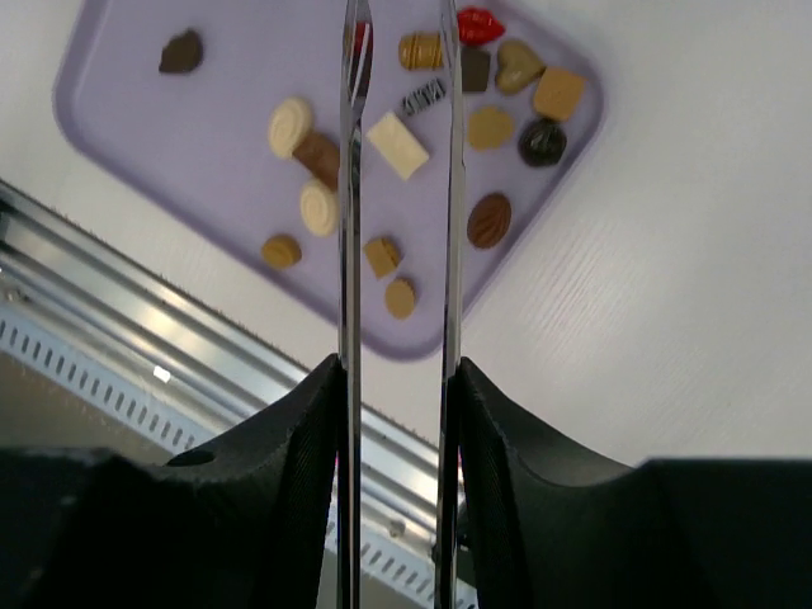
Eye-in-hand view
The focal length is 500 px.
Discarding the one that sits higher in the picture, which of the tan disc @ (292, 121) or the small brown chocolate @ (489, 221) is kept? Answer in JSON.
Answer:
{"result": "the small brown chocolate"}
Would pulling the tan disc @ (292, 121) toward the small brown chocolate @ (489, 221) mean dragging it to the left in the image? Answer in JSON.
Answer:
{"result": "no"}
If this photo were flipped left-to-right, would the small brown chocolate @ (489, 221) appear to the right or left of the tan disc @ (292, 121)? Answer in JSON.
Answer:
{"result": "left"}
